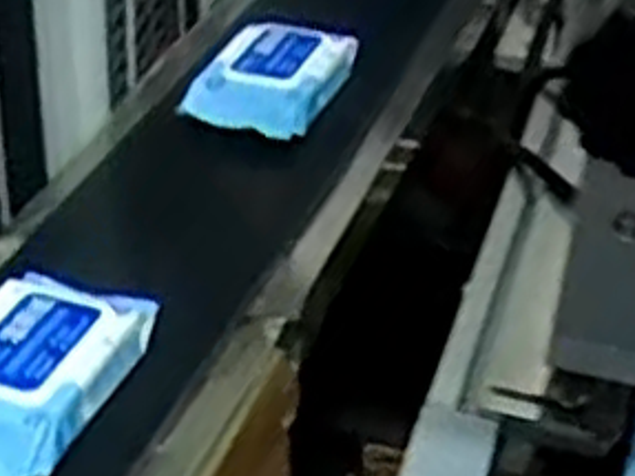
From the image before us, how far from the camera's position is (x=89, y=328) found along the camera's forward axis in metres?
0.849

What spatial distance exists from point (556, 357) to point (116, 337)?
1.022ft

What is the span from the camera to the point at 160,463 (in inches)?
31.30

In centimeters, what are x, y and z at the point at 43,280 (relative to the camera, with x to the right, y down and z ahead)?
(-18.7, 2.9, 90.6)

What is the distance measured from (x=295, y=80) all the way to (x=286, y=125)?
0.046 metres

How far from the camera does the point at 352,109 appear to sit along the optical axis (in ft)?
3.801

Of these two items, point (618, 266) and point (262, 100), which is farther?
point (262, 100)

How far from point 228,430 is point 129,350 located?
4.13 inches

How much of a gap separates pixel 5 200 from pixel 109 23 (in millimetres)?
183

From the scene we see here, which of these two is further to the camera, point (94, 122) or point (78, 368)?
point (94, 122)

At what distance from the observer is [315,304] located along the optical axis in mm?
1027

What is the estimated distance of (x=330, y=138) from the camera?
1.148 metres

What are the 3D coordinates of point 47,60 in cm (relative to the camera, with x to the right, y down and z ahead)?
(-22.3, -14.7, 110.2)

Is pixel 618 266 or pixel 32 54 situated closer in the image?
pixel 618 266

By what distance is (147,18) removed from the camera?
134.0 cm

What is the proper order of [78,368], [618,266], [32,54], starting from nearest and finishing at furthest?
[618,266] → [78,368] → [32,54]

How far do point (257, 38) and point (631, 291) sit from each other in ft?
2.086

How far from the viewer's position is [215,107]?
1142 mm

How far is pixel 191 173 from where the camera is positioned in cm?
114.2

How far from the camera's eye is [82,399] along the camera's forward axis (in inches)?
32.39

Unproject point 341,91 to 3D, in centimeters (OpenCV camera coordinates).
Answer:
(2.0, -12.5, 115.7)

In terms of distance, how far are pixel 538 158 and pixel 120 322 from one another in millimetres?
303

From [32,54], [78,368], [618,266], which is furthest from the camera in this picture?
[32,54]
